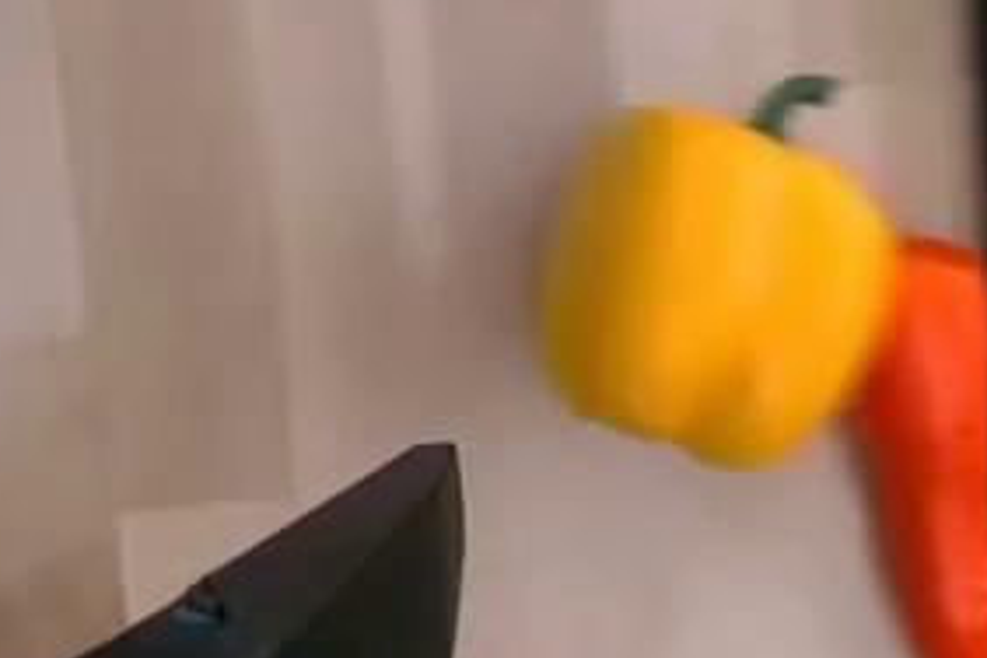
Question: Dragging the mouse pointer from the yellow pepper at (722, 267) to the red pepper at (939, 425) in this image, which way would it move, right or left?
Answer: right

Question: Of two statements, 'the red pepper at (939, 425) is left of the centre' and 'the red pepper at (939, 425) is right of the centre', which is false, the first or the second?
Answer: the first

